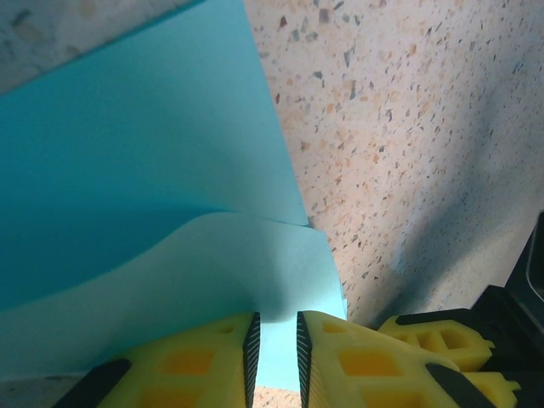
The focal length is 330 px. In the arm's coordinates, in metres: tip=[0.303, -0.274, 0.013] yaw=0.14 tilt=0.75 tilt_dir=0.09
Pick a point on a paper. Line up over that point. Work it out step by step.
Paper: pixel (145, 161)
Spot straight below the gripper: (269, 319)
Gap right in the image ≈ -0.026 m
Gap up in the image ≈ 0.055 m
Image right, in the arm's axes = (cos(yaw), sin(yaw)) = (cos(0.14), sin(0.14)) = (0.990, 0.140)
Image up, in the arm's axes = (-sin(yaw), cos(yaw)) = (-0.140, 0.990)
Move = gap right * image right + gap up * image up = -0.026 * (0.990, 0.140) + 0.055 * (-0.140, 0.990) = (-0.033, 0.051) m
Goal = tip + move = (0.303, -0.274) + (-0.033, 0.051) = (0.270, -0.223) m
Distance to move = sqrt((-0.033)^2 + 0.051^2) = 0.061 m
Lined up before the move (within 0.02 m)? 0.061 >= 0.02, so no
